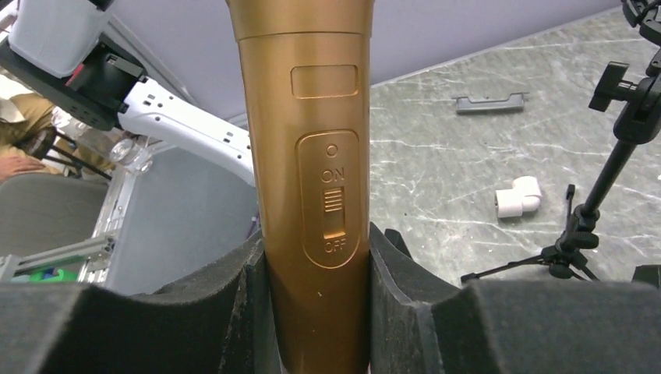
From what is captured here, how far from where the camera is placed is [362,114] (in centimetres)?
9.4

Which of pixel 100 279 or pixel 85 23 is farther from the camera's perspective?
pixel 100 279

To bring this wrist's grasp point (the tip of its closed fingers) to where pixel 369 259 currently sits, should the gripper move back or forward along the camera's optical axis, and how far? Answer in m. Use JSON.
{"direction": "back", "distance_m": 0.040}

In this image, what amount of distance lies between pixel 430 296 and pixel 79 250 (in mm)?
878

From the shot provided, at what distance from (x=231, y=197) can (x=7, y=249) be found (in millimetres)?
876

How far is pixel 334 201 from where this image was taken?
0.311ft

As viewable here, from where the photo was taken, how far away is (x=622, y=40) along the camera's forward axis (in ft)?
1.80

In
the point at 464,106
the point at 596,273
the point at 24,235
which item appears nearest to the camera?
the point at 596,273

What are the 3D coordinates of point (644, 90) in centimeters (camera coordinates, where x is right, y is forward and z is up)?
(16.2, 17.6, 5.0)

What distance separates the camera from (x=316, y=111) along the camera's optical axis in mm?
87

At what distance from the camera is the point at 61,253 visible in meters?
0.73

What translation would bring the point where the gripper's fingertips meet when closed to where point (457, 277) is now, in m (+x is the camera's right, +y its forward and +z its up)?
(0.168, 0.306, -0.106)

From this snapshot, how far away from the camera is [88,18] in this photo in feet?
0.91

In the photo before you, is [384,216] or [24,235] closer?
[384,216]

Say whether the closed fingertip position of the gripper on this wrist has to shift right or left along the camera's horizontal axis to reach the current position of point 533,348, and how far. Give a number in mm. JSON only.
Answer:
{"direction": "right", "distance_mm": 23}

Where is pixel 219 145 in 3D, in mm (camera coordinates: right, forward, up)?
(-152, 439, 52)

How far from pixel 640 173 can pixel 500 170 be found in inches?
6.62

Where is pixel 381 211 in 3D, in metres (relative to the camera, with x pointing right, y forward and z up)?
(0.072, 0.545, -0.042)

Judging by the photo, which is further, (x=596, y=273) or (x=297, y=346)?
(x=596, y=273)

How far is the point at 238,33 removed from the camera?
8.8 centimetres

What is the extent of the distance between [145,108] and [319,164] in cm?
40.8

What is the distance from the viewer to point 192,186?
729 mm

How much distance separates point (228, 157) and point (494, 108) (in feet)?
1.41

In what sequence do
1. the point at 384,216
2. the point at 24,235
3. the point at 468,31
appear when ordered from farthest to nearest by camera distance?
the point at 24,235, the point at 468,31, the point at 384,216

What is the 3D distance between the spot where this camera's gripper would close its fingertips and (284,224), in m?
0.05

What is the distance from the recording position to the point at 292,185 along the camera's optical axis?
93 millimetres

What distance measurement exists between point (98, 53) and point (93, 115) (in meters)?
0.07
